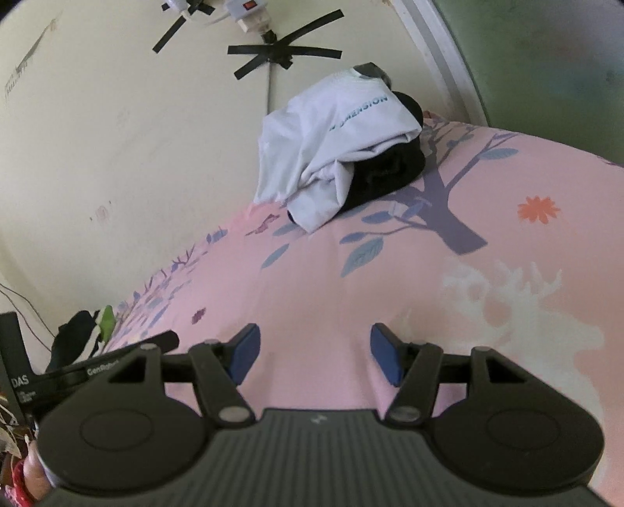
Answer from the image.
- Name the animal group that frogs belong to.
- Frogs are amphibians.
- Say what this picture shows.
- A black gripper with dark blue fingertips faces a pink patterned fabric surface, with a pile of white and black clothes near a pale wall.
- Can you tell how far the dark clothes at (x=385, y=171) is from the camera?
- I'd say 28.5 cm.
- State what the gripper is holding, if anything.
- The gripper isn't holding anything; its fingers are open and empty.
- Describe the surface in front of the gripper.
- It is a pink fabric surface printed with trees, leaves and a white deer.
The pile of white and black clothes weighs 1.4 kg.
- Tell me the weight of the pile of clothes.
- The pile of clothes weighs 1.4 kg.
